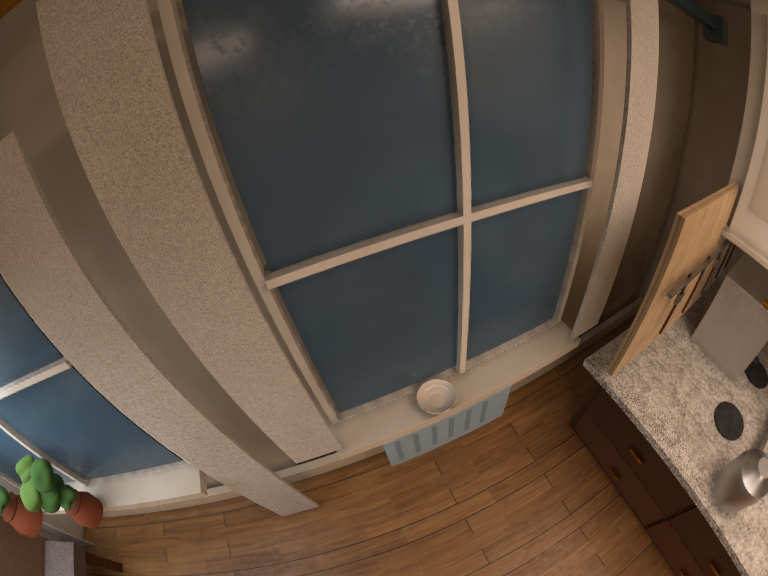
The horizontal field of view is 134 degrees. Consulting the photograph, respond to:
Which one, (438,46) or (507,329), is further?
(507,329)

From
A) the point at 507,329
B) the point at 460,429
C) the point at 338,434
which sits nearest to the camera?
the point at 338,434

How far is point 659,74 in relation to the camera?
1.214 meters

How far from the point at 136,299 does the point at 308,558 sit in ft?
6.138

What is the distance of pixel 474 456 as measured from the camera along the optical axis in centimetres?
203.0

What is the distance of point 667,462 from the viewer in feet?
3.153

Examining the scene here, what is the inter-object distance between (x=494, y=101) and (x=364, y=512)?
231.6 centimetres

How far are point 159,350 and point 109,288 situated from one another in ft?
1.198

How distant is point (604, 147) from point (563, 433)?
6.351 feet

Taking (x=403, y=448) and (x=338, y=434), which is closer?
(x=338, y=434)

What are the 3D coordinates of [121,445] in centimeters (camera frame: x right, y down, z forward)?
(-121.1, 72.7, 105.1)

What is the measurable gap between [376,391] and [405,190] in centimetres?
89.5

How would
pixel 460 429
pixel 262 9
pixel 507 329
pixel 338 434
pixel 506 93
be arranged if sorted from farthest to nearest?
pixel 460 429 > pixel 507 329 > pixel 338 434 > pixel 506 93 > pixel 262 9

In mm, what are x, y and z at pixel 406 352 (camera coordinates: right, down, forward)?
(91, 260, 1308)

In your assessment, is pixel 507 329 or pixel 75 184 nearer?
pixel 75 184

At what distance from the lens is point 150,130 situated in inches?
17.23

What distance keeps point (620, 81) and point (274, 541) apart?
11.476ft

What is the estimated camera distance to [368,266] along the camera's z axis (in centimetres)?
99.4

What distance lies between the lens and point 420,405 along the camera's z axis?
4.506ft

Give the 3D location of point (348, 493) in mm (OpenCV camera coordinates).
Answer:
(-244, 1412, 1949)

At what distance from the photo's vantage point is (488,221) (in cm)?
105.9

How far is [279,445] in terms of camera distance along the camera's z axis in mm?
1128

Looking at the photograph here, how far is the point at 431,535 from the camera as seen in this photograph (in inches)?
65.06
